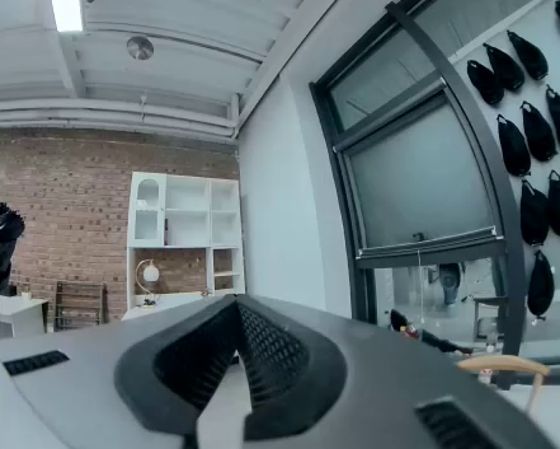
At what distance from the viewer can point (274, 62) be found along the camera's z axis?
1.348 m

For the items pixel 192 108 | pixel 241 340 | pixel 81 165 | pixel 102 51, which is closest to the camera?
pixel 241 340

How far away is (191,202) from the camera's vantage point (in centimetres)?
179.7

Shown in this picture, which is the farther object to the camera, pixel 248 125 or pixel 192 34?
pixel 248 125

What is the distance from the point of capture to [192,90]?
1.664 m

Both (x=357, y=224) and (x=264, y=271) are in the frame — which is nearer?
(x=357, y=224)

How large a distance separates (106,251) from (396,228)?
2339 mm

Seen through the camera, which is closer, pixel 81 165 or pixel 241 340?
pixel 241 340

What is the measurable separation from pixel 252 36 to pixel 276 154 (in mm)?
1094

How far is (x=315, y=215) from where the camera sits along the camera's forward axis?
1.239 metres

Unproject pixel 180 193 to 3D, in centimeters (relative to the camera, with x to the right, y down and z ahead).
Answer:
(-99.7, -30.2, 175.1)

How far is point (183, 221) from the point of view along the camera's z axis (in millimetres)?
1728

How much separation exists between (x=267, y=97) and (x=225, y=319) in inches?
81.59

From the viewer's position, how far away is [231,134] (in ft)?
6.498

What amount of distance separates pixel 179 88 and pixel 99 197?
1.450 metres

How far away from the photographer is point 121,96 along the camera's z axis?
136.1cm

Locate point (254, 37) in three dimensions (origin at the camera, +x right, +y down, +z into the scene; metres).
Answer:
(-0.142, -1.613, 1.219)

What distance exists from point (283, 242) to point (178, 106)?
1853mm

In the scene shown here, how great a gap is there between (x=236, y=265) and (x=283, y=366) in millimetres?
1861

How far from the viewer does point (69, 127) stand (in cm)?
114.5

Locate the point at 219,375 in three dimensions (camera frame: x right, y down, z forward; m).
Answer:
(-0.029, 0.083, 0.087)

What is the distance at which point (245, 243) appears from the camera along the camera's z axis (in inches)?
83.06

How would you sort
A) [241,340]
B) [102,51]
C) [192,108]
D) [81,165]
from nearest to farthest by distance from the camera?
[241,340] → [102,51] → [81,165] → [192,108]
